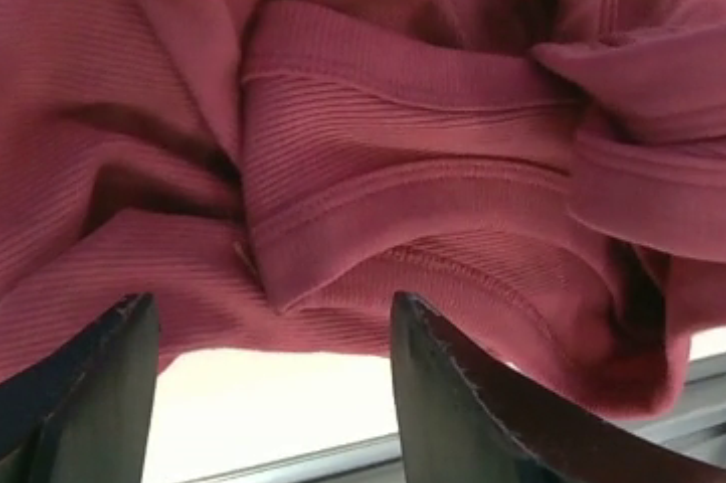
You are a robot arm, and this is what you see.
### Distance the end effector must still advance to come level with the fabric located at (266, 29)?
approx. 62 millimetres

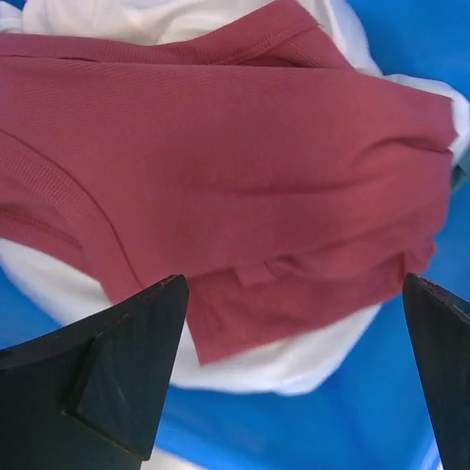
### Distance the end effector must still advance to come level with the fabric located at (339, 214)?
approx. 53 millimetres

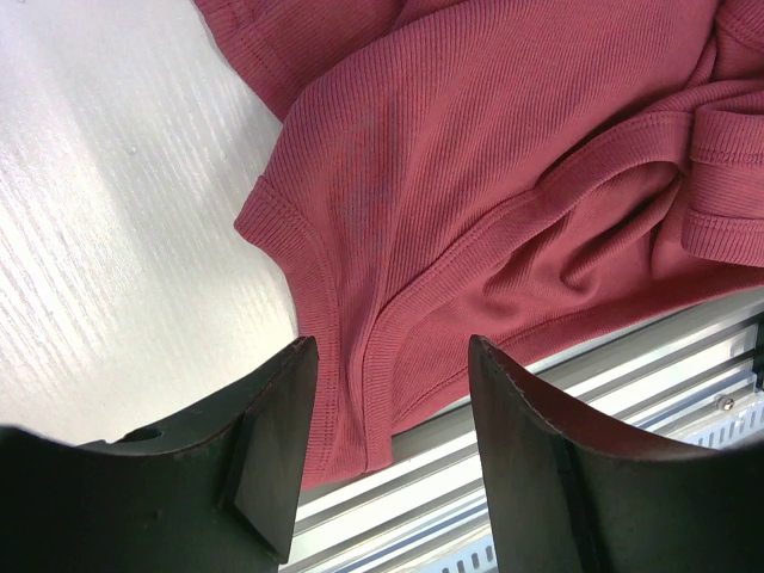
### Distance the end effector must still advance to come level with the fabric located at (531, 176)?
approx. 86 millimetres

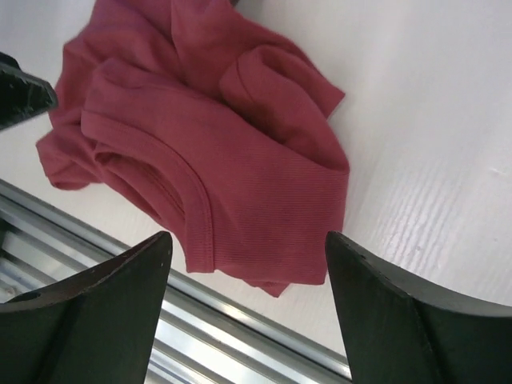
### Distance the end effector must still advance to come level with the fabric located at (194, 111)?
approx. 111 millimetres

